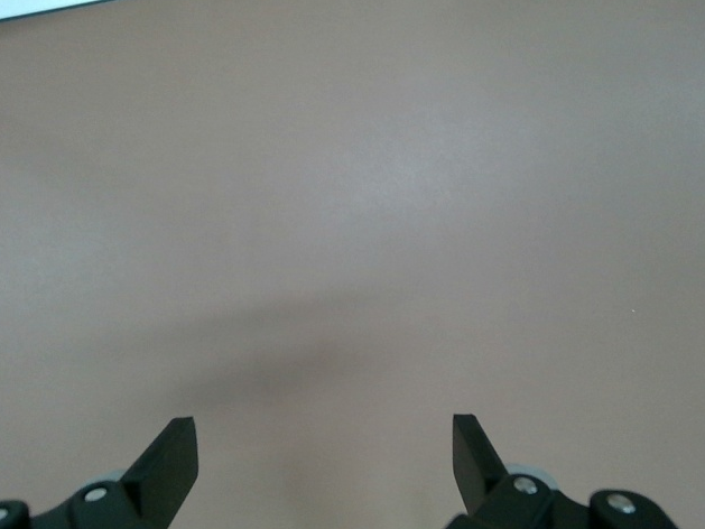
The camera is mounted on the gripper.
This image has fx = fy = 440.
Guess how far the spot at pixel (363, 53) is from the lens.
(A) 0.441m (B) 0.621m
(B) 0.621m
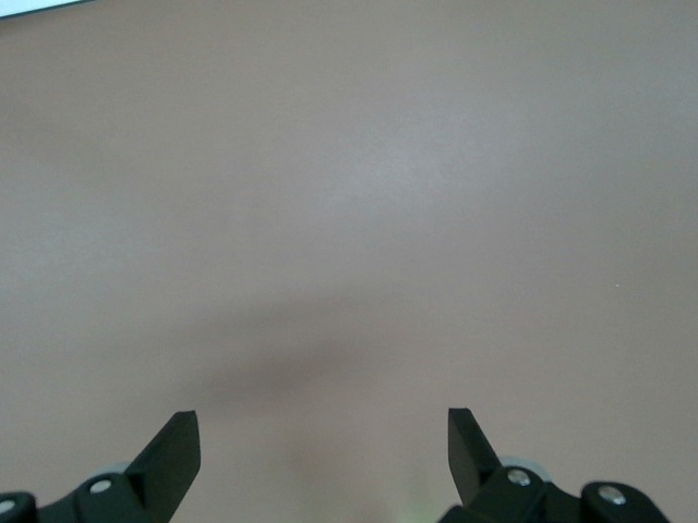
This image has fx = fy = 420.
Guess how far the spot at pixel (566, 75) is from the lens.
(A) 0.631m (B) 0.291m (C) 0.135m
(A) 0.631m
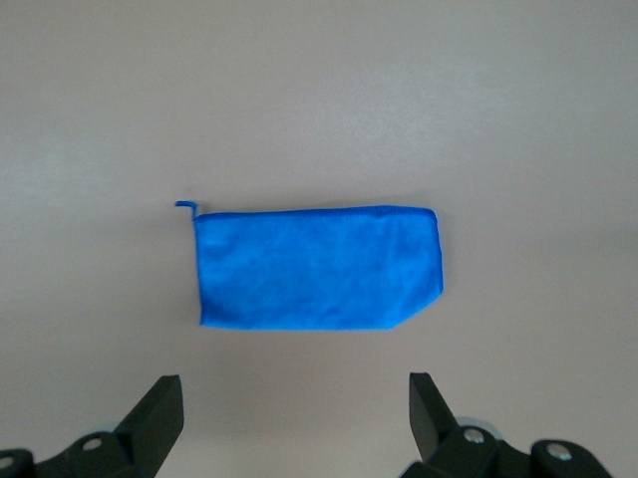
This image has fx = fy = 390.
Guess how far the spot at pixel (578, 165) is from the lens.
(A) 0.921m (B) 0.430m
(B) 0.430m
